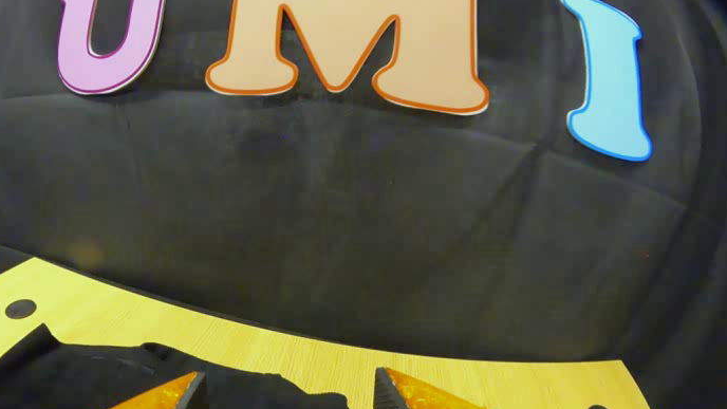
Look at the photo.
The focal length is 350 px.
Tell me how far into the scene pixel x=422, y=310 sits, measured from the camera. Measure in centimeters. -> 45 cm
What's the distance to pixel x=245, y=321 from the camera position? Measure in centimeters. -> 45 cm
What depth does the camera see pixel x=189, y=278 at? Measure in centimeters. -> 45 cm
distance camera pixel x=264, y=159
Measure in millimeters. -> 412 mm
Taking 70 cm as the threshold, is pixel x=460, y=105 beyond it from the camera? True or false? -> False
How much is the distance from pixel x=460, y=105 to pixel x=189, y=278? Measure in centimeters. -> 45 cm
